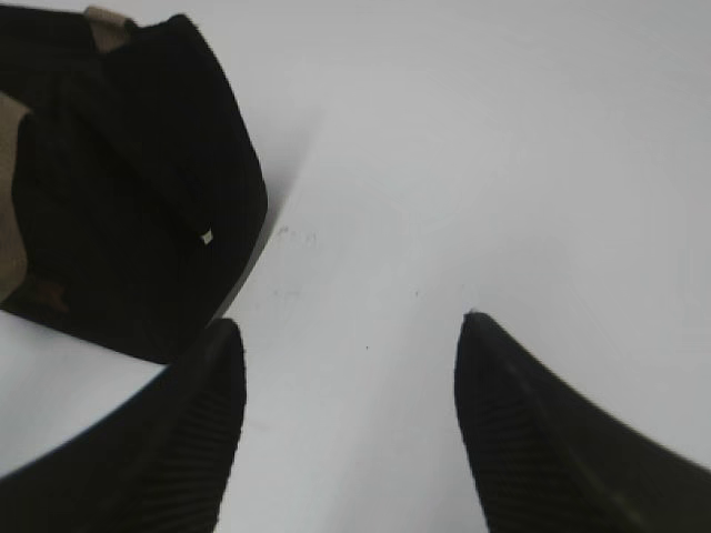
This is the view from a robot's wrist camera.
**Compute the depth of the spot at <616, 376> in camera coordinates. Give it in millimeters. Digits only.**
346

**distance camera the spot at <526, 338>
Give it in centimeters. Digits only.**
36.0

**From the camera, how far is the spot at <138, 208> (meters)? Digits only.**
0.291

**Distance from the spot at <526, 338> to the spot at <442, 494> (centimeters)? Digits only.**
11.3

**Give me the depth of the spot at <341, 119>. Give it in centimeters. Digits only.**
46.8

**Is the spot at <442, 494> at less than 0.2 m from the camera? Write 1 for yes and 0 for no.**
0

